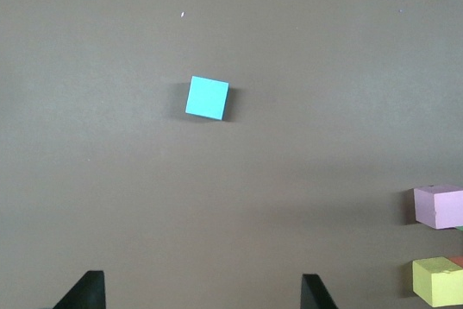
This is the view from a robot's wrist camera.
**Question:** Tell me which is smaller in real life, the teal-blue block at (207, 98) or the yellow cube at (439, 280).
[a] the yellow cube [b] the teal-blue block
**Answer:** b

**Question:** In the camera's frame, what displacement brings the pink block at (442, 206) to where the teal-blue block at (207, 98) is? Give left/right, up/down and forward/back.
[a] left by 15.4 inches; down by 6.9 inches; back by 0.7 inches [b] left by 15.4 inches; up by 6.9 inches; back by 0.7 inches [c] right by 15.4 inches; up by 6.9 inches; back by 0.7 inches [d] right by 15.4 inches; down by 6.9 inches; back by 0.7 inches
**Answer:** b

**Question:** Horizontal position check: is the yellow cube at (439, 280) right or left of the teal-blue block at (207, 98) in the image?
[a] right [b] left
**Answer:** a

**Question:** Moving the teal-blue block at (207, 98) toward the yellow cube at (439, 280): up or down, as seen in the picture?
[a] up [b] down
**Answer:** b

